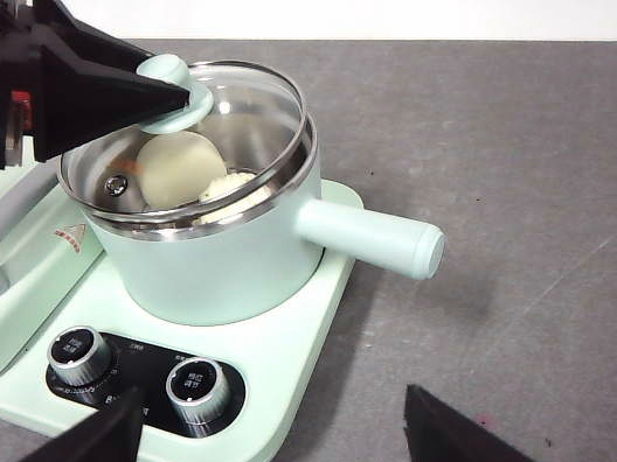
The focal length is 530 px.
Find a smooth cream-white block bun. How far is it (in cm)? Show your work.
Location: (180, 163)
Edges: (141, 180), (218, 154)
Size in pixels = sqrt((218 - 141)**2 + (180 - 154)**2) = 81 px
Actual size ~ 5.7 cm
Depth = focal length * actual size / size in pixels = 530 * 5.7 / 81 = 37.3 cm
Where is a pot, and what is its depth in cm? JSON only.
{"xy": [219, 259], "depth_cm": 30.1}
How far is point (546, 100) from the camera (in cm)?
55.2
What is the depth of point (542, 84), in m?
0.57
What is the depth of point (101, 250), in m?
0.40
